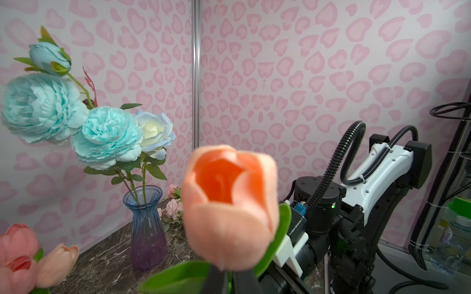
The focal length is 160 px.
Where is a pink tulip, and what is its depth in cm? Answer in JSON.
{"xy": [56, 264], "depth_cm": 19.3}
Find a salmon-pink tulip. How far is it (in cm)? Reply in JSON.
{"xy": [246, 232], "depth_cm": 7.0}
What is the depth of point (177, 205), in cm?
64.1
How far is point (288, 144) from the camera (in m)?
0.763
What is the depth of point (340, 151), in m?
0.192
